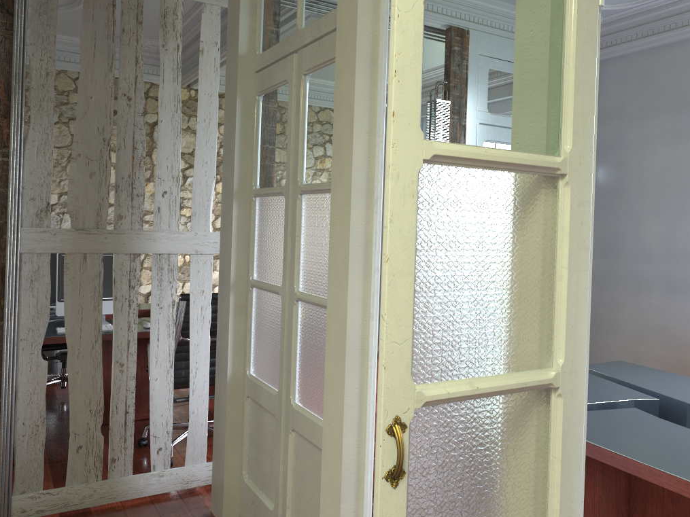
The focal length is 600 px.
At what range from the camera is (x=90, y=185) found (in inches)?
115

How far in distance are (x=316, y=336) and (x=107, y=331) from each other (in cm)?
205

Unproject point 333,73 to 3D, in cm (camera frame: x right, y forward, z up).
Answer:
(-4, 220, 69)

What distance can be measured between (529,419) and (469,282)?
323mm

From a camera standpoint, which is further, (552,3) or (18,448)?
(18,448)

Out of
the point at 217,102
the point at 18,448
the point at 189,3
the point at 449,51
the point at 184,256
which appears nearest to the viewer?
the point at 449,51

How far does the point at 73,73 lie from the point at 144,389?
9.93 ft

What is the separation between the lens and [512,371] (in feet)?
3.89

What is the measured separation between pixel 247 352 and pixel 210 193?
35.4 inches

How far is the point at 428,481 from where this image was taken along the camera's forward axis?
1.10m

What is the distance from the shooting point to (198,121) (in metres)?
3.17

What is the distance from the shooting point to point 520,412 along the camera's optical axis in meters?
1.20

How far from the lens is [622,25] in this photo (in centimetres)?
424

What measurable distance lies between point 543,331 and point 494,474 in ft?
0.96

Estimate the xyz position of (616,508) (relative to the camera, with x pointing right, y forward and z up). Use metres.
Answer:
(1.21, 2.76, -1.12)

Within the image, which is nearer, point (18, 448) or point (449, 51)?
point (449, 51)

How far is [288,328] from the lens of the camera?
2500 millimetres

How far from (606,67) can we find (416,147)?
414 centimetres

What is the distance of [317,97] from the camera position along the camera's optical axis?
2316 mm

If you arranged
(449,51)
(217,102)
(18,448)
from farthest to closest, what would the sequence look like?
1. (217,102)
2. (18,448)
3. (449,51)

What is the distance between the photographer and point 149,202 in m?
5.86

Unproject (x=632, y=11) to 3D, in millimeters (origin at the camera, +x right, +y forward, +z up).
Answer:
(1965, 4027, 1690)

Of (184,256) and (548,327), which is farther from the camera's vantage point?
(184,256)
